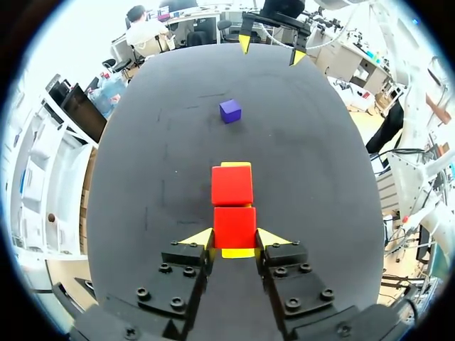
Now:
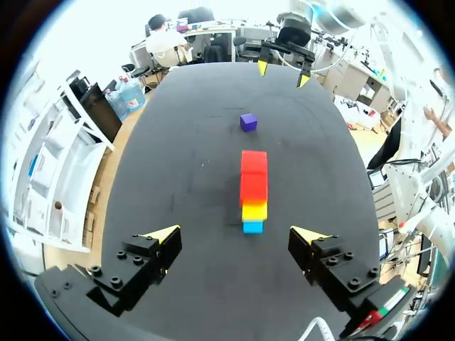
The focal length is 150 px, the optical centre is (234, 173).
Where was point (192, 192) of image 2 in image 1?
[166, 203]
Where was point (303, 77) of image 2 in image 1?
[298, 53]
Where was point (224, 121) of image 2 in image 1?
[201, 111]
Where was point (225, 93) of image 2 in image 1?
[202, 78]
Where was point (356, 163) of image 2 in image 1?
[359, 153]
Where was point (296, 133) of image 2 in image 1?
[289, 120]
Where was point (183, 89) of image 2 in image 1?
[156, 79]
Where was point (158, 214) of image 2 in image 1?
[134, 230]
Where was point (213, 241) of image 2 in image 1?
hidden
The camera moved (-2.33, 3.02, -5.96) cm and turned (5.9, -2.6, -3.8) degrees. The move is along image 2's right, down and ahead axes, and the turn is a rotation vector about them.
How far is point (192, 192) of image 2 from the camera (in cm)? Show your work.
In image 1: (166, 203)
Lens distortion: too large to triangulate
Depth ≈ 28.7 cm
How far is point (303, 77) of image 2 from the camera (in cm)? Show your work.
In image 1: (298, 53)
Lens distortion: too large to triangulate
Depth ≈ 27.3 cm
